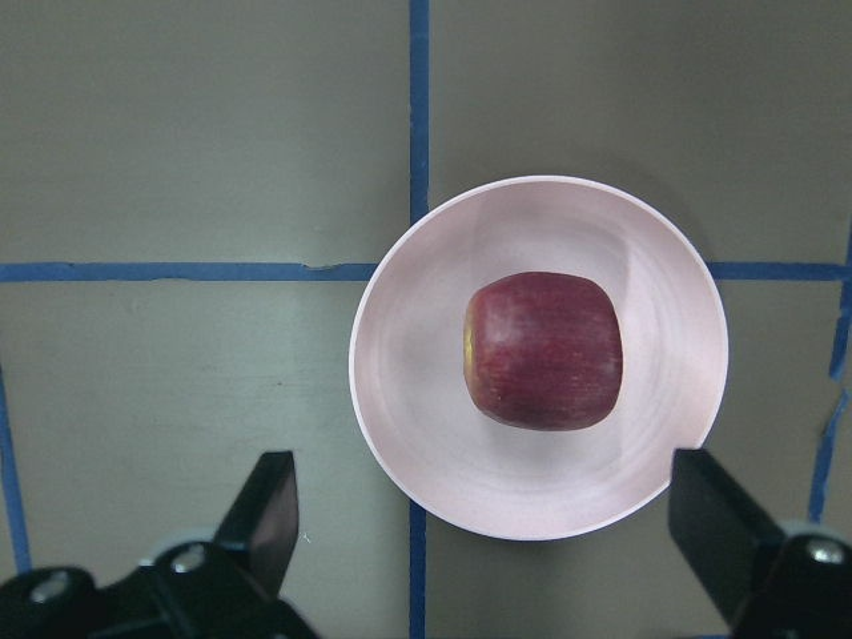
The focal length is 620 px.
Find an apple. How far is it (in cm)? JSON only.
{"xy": [542, 336], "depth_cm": 26.5}
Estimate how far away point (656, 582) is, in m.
0.39
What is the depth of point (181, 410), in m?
0.36
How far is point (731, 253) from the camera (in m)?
0.34
